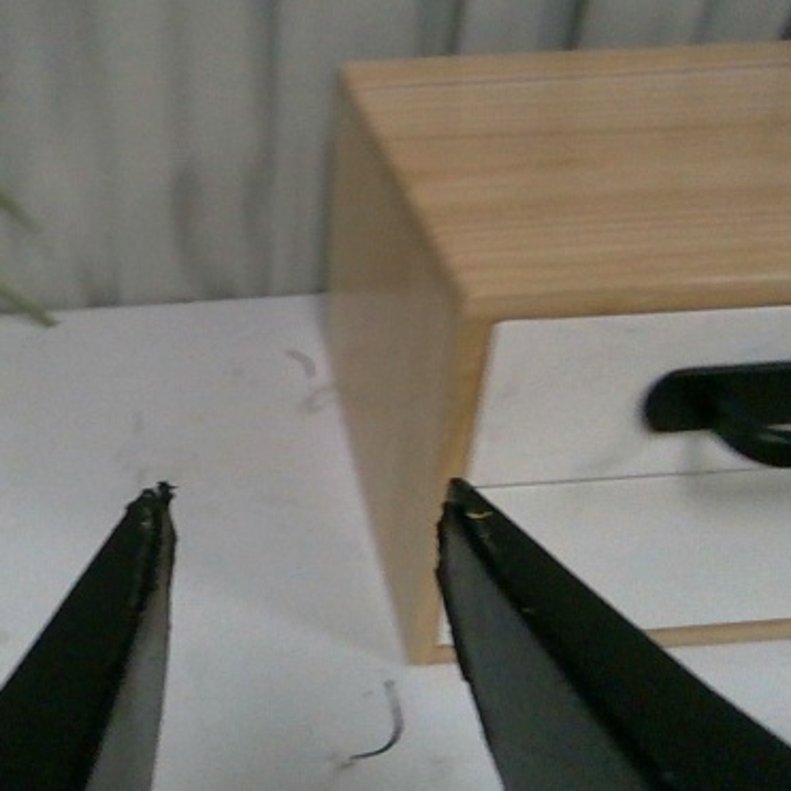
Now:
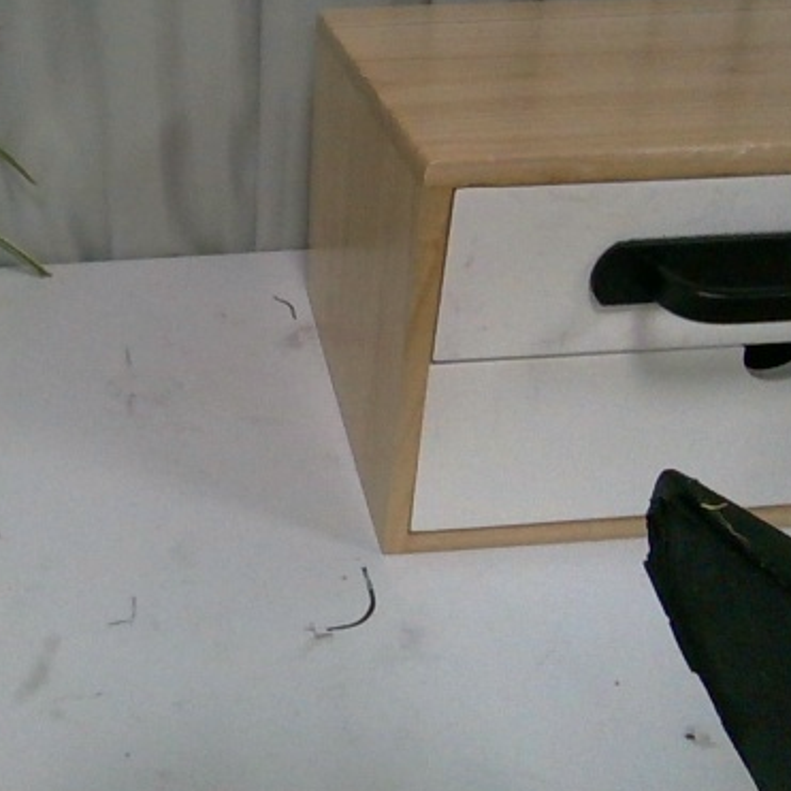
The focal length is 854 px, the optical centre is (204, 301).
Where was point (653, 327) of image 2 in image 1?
[706, 451]
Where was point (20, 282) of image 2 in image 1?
[23, 333]
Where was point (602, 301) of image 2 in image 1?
[651, 428]
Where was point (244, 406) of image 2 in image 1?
[259, 481]
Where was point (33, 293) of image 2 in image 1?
[37, 346]
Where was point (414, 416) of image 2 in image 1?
hidden
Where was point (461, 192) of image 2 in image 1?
[502, 325]
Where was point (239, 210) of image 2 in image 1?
[253, 254]
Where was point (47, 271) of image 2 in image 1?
[52, 320]
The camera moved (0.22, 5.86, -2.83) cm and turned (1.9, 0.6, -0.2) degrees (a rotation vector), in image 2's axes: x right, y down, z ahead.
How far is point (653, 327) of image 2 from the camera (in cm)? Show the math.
In image 1: (706, 451)
Lens distortion: small
Corrected for the turn = (706, 451) rotated by (-1.9, -0.6, 0.2) degrees = (697, 481)
Parallax in y = 481 - 327 = 154 px
Pixels from centre = 481 - 301 = 180 px
Depth = (focal length * move down - pixels from centre * move ahead) / parallax = (854 * 5.86 - 180 * (-2.83)) / 154 = (5004.44 - (-509.4)) / 154 = 5513.84 / 154 = 35.8 cm
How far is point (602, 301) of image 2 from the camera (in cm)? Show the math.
In image 1: (651, 428)
Lens distortion: small
Corrected for the turn = (651, 428) rotated by (-1.9, -0.6, 0.2) degrees = (642, 458)
Parallax in y = 458 - 301 = 157 px
Pixels from centre = 458 - 301 = 157 px
Depth = (focal length * move down - pixels from centre * move ahead) / parallax = (854 * 5.86 - 157 * (-2.83)) / 157 = (5004.44 - (-444.31)) / 157 = 5448.75 / 157 = 34.7 cm
